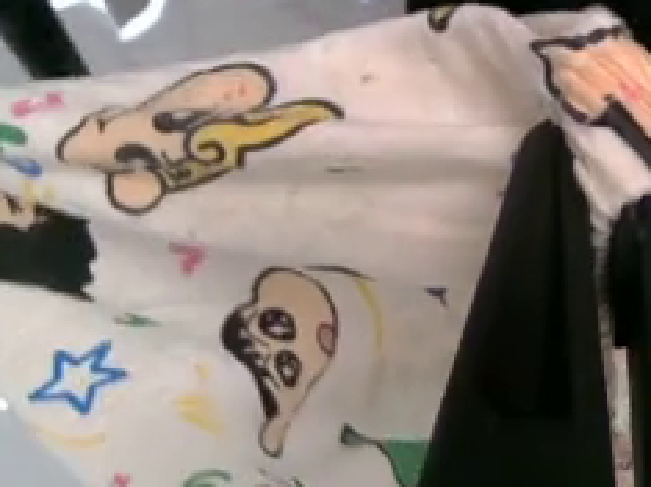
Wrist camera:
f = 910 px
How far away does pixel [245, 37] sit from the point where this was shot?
1569 mm
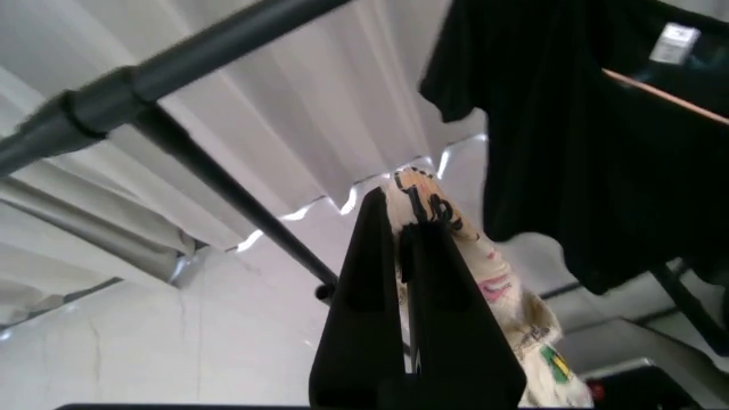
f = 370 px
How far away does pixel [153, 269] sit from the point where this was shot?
1525 mm
